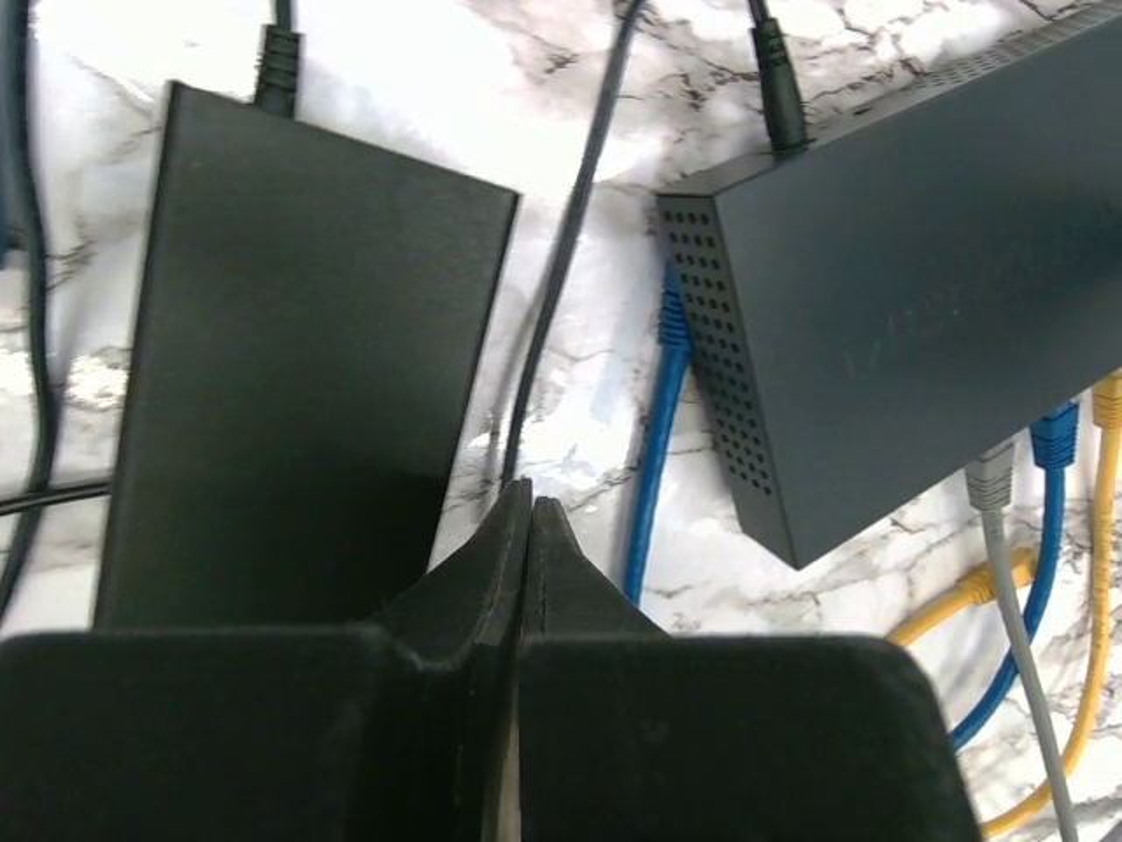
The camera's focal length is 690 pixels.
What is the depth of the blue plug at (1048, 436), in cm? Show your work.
Real size ≈ 1.4 cm
Edges: (1031, 436), (1075, 436)
Size in pixels = 1075 - 1031 = 44 px
Distance from the camera = focal length · real size / size in pixels = 690 · 1.4 / 44 = 22.0 cm
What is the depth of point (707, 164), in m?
0.171
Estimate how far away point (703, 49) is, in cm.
16.0
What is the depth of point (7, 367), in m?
0.136
